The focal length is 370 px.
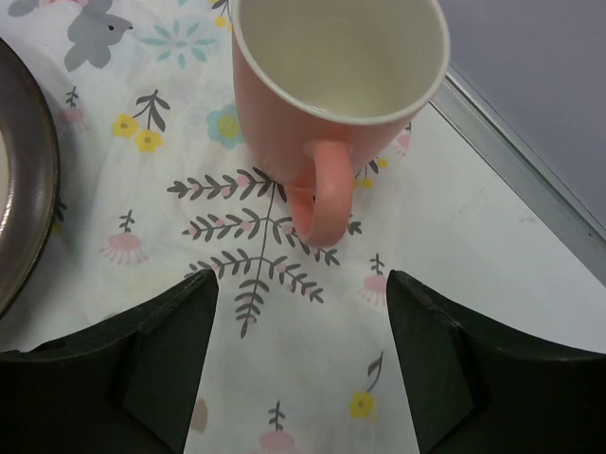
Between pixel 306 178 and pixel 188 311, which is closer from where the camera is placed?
pixel 188 311

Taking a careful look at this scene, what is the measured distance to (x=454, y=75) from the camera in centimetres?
26.5

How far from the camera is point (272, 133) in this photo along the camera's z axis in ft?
0.474

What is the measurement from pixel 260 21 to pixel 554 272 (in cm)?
23.1

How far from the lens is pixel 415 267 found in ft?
0.733

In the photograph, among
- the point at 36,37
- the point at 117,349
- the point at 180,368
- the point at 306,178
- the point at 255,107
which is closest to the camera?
the point at 117,349

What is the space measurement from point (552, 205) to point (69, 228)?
302 millimetres

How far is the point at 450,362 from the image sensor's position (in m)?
0.085

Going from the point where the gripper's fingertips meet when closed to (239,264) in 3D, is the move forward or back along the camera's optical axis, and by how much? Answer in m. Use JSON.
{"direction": "forward", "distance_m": 0.057}

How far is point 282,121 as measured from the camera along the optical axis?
13.2 cm

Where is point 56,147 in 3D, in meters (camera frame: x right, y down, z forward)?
(-0.117, -0.038, 0.178)

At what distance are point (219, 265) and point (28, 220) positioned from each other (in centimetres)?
9.1

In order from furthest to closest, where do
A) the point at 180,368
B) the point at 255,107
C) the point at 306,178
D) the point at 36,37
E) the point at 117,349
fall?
the point at 36,37, the point at 306,178, the point at 255,107, the point at 180,368, the point at 117,349

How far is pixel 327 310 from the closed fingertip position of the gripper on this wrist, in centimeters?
6.5

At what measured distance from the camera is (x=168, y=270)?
197mm

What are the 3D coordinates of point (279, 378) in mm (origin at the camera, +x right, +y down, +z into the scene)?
(-10, 80, 194)

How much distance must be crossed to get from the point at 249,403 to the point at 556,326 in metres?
0.192

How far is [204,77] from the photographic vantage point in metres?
0.231

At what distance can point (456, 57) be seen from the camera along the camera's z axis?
258 millimetres

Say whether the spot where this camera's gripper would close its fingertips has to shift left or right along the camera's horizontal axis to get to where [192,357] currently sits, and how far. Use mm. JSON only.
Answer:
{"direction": "left", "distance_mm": 34}

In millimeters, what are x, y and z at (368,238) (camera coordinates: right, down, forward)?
(41, 8, 222)

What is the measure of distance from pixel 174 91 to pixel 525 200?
0.240 metres

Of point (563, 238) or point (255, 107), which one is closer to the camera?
point (255, 107)

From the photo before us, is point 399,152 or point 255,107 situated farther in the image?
point 399,152

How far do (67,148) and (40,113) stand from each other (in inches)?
1.03

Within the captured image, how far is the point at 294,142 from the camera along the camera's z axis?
5.55 inches

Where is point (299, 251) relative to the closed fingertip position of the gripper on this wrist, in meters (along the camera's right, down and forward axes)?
(0.000, -0.006, 0.064)
